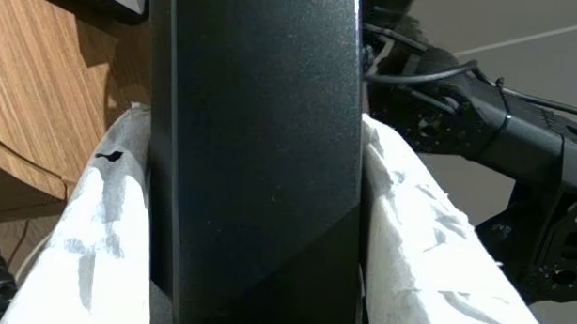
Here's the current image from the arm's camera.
The phone handset at (255, 95) lies at roughly nine centimetres from the camera.
The spot at pixel (431, 233) sits eight centimetres from the camera.
Taking depth into account, the spot at pixel (203, 127) and the phone handset at (255, 95) are one centimetre apart.
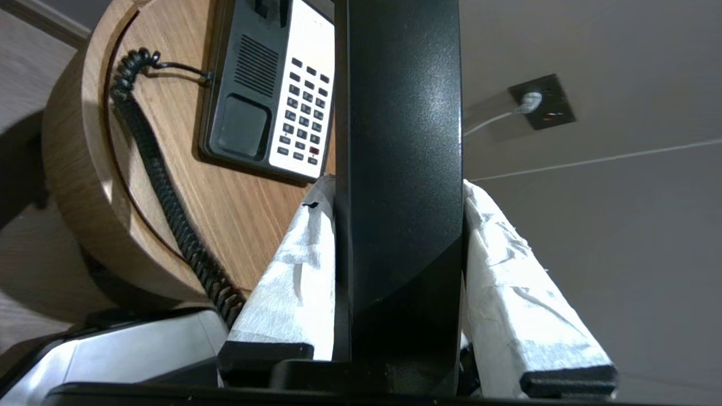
The spot at pixel (395, 76) lies at roughly eleven centimetres from the camera.
The spot at pixel (138, 61) sits thirty-two centimetres from the camera.
Taking depth into account, the spot at pixel (75, 344) and the black phone handset at (400, 140) are sixty-three centimetres apart.
